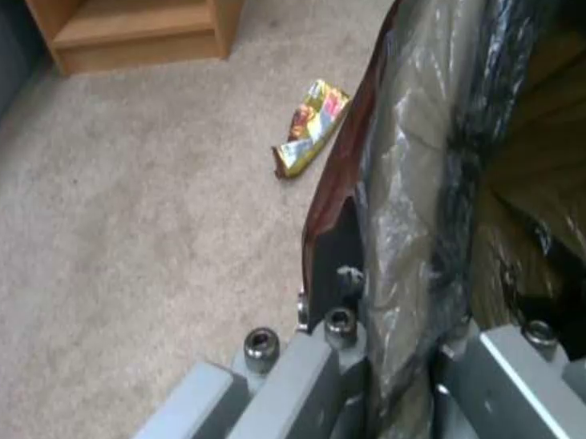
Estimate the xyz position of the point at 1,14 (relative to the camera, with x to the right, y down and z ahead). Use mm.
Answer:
(-615, -327, 873)

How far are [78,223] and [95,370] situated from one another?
23.2 cm

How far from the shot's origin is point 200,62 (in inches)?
35.67

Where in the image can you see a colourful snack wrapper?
[313,127]

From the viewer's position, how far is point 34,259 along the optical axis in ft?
2.078

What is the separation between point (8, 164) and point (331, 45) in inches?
26.26

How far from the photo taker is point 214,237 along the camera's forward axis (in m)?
0.602

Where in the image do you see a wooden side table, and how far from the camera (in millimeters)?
(135, 0), 974 millimeters

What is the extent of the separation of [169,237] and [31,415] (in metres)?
0.235

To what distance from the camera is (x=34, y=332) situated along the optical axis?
556 millimetres

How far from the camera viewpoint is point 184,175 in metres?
0.692

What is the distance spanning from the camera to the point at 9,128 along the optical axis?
0.857m

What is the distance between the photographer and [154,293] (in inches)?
22.05

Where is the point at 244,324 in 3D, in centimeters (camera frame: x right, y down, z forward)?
(-6.1, 10.1, 51.0)

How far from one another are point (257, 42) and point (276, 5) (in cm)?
14.7

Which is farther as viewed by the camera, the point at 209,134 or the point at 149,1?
the point at 149,1

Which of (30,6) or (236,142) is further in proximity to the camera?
(30,6)

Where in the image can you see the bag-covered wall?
[416, 167]

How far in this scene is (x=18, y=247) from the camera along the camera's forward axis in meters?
0.653

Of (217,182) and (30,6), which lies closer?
(217,182)
